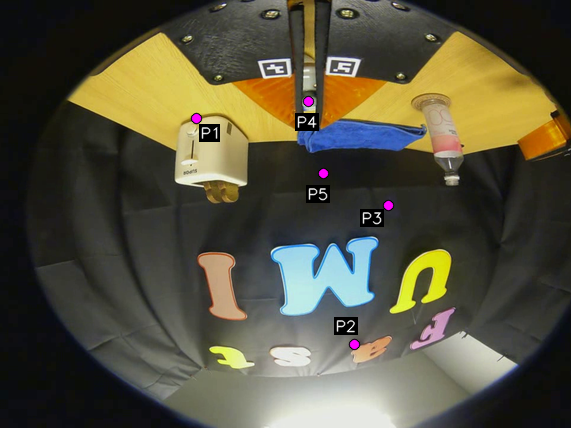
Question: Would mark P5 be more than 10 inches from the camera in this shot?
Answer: yes

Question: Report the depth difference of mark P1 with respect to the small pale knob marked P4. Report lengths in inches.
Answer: Something like 10.5 inches.

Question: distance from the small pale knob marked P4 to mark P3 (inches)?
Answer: Roughly 22.4 inches.

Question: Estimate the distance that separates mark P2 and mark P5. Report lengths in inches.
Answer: Estimated: 34.0 inches.

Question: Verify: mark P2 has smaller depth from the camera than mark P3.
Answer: no

